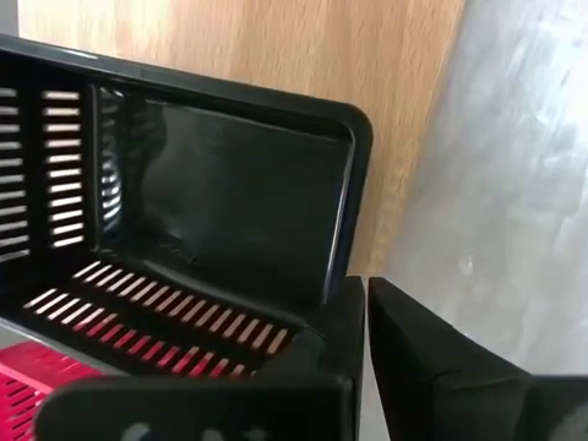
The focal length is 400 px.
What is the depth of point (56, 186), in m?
0.186
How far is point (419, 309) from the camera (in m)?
0.084
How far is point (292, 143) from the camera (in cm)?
17.6
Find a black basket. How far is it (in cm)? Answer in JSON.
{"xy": [156, 184], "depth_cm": 20.2}
